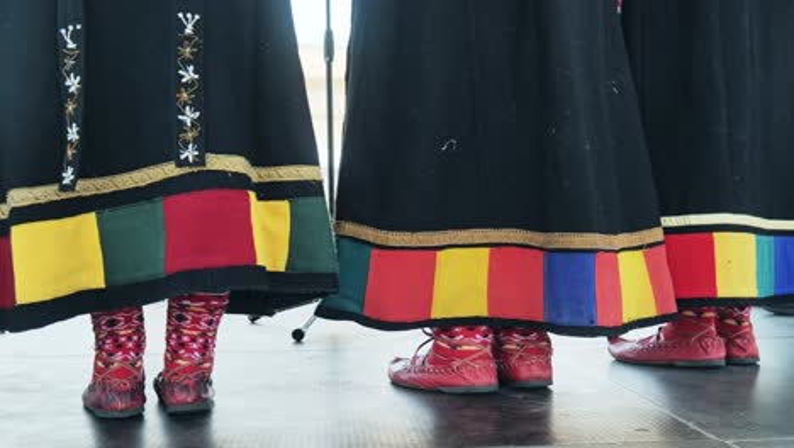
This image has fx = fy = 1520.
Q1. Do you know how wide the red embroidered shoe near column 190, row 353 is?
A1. ~0.10 metres

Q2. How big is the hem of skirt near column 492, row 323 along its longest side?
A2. ~0.77 metres

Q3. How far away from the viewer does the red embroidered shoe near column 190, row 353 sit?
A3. ~3.06 metres

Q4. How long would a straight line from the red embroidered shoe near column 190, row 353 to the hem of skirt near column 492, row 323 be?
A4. ~0.66 metres

